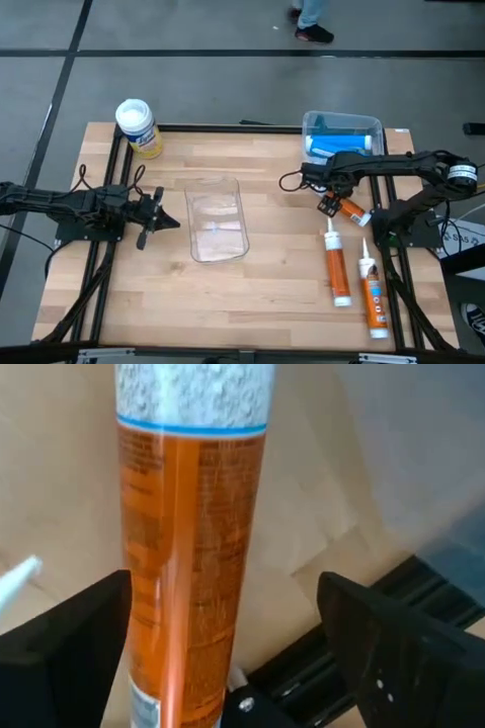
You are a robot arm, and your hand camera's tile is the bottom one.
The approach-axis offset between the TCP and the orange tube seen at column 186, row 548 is 5 millimetres.
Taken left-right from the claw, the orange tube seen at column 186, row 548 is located 13 millimetres to the left.
